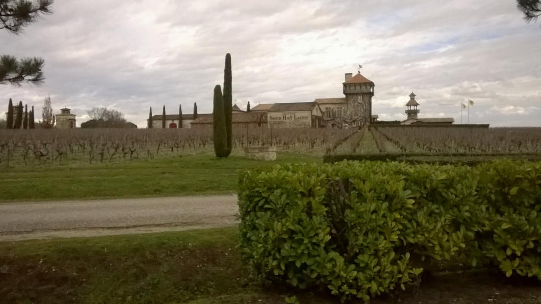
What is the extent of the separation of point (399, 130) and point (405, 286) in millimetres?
38523

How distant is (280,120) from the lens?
7525cm

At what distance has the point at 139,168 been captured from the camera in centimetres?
1798

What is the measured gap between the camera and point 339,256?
4.09 meters

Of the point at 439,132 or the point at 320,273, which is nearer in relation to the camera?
the point at 320,273

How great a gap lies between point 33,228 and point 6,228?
1.57 feet

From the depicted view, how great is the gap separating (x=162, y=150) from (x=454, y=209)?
27.7 m

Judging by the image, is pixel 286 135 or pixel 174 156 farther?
pixel 286 135

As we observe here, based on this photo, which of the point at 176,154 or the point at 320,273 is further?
the point at 176,154

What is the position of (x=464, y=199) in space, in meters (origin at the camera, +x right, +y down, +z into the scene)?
(1.93, 0.48, 4.40)

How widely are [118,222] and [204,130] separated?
105 ft

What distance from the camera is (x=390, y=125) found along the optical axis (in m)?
64.4

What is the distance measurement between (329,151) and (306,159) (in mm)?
1935

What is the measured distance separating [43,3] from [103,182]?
17.5ft

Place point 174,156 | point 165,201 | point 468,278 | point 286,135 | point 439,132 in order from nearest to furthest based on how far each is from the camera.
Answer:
point 468,278 < point 165,201 < point 174,156 < point 439,132 < point 286,135

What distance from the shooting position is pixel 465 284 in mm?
4672

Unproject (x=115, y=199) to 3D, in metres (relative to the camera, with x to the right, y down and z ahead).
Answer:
(-3.92, 1.20, 11.19)

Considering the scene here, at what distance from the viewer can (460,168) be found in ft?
15.5

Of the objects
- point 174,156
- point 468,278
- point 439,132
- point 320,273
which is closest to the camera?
point 320,273

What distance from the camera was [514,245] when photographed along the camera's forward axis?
440 cm

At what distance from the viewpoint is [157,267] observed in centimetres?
608

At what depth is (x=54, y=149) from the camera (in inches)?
994

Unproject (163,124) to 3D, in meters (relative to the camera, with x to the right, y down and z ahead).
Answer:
(-19.09, -4.99, 79.00)
